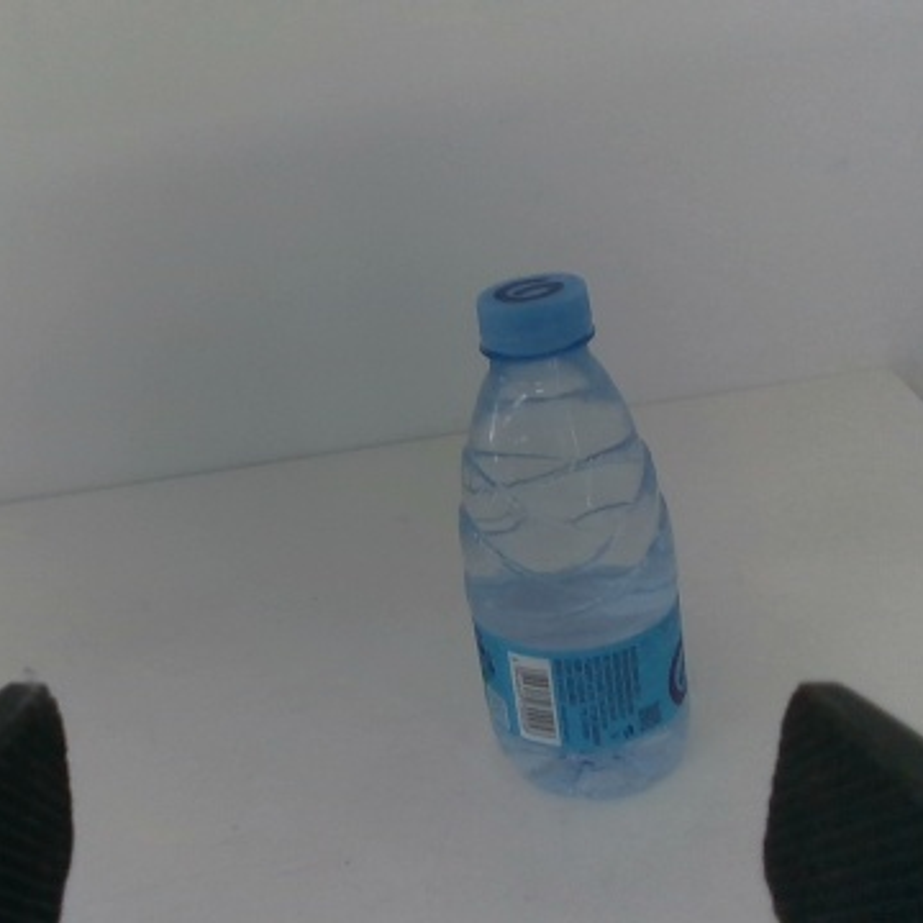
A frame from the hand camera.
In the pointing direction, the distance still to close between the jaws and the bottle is 20.3 cm.
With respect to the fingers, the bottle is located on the right.
